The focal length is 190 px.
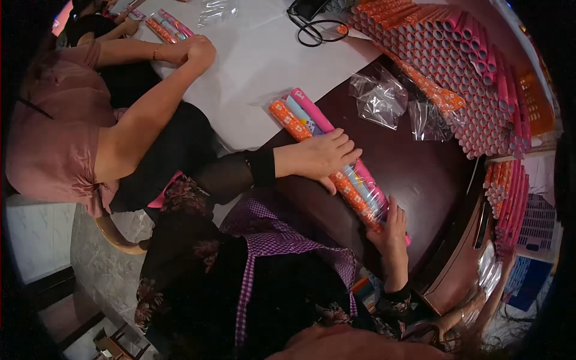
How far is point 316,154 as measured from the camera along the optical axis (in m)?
0.34

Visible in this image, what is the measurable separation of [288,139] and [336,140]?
4.46 inches

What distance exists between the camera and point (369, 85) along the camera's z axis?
0.41 metres

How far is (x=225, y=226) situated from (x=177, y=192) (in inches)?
11.28

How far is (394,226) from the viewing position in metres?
0.33

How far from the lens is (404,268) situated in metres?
0.32

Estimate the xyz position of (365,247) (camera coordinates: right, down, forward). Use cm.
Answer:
(18.5, 16.0, 39.3)

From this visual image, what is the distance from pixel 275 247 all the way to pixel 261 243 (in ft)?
0.08

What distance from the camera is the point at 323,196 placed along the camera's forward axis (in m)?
0.41

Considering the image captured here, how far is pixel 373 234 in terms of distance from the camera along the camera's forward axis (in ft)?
1.20

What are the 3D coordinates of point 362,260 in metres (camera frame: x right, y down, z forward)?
(0.184, 0.196, 0.396)

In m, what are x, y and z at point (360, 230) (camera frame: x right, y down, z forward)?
(0.168, 0.115, 0.392)

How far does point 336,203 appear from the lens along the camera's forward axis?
40.3 cm

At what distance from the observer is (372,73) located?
422 mm

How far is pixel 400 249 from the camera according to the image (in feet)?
1.06

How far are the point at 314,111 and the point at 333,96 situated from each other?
8.8 centimetres
